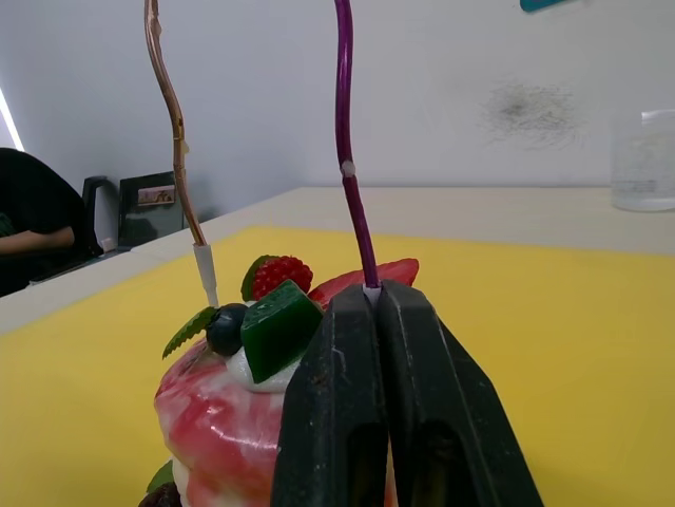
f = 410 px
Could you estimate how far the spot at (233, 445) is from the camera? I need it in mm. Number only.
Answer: 94
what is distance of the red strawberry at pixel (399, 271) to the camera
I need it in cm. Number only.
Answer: 12.0
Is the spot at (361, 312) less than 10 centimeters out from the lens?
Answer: Yep.
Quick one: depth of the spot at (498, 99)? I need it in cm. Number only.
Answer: 61.5
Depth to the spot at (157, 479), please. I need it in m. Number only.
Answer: 0.151
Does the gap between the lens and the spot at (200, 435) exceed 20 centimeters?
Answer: Nope.
